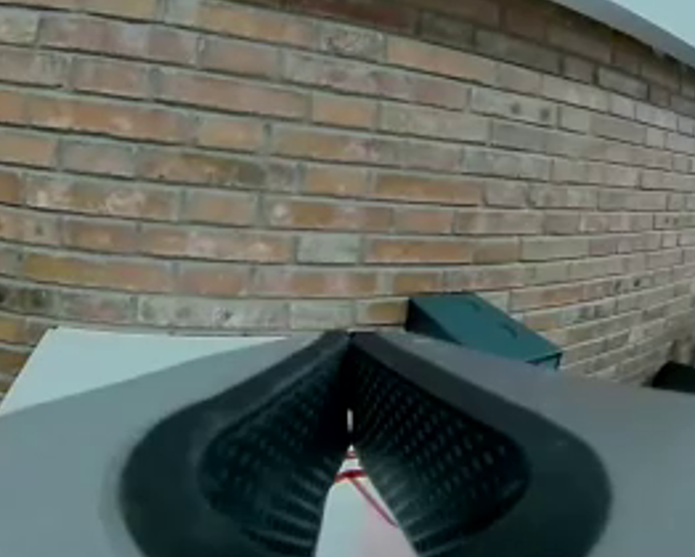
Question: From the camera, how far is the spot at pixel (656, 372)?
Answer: 1.307m

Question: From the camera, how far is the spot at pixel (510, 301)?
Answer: 0.879m

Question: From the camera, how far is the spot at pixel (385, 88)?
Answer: 0.610m

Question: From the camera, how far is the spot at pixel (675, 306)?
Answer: 1.220m

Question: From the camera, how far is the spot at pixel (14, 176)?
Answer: 0.477m

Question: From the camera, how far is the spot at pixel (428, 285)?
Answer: 0.781m

